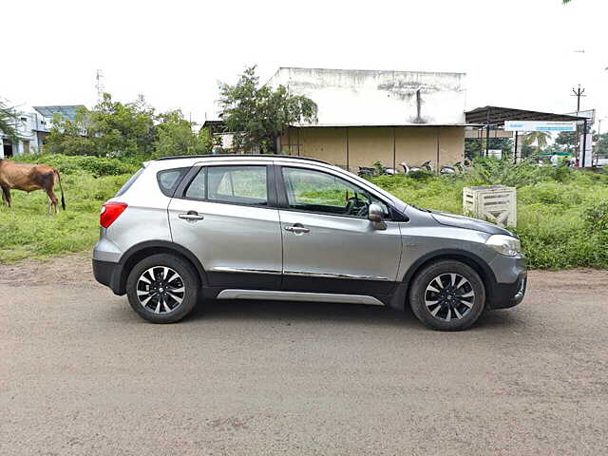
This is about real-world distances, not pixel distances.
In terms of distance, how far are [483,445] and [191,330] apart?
301 cm

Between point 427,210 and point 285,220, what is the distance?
63.8 inches

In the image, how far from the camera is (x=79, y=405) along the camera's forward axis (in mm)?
3523

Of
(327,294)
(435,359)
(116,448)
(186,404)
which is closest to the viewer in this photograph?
(116,448)

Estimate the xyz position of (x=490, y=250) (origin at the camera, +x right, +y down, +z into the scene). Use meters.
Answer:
(1.87, 0.22, 5.07)

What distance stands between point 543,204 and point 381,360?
10.9m

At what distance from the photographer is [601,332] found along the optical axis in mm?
5109

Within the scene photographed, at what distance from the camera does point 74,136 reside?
4097 centimetres

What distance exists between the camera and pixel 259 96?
2695 cm

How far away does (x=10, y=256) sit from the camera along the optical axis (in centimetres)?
848

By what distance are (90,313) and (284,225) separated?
243 cm

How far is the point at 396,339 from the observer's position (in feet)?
16.0

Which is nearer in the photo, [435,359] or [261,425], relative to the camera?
[261,425]

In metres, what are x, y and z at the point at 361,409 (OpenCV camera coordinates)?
(0.40, 1.25, 3.48)

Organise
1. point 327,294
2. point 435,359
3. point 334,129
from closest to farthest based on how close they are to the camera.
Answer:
point 435,359
point 327,294
point 334,129

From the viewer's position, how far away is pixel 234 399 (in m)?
3.63

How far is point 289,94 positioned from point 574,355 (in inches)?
1032

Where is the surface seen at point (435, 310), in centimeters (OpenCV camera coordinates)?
(132, 83, 509)

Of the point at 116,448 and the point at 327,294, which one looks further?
the point at 327,294

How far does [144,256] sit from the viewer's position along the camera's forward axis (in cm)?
532

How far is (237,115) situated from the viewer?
27.0 m

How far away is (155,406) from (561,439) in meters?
2.66

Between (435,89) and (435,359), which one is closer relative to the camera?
(435,359)
